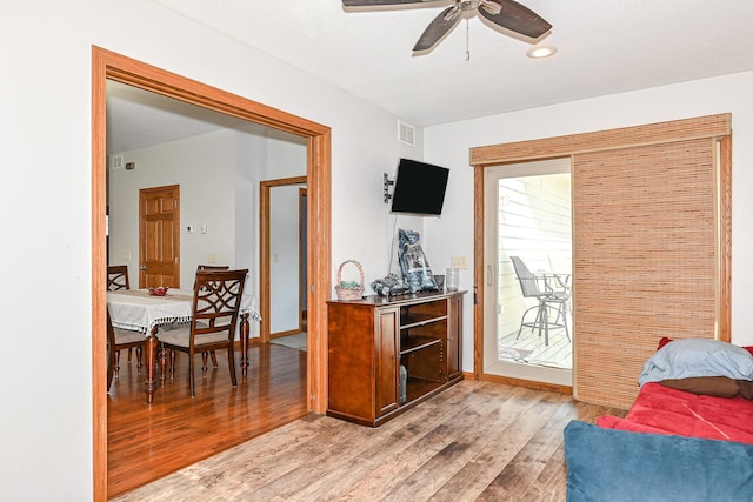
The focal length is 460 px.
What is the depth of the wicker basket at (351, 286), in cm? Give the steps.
Edge pixels: (349, 259), (349, 300)
True size ~ 31.5 cm
Size in pixels = 300 - 259 = 41 px
Depth = focal length * true size / size in pixels = 460 * 31.5 / 41 = 353.4 cm
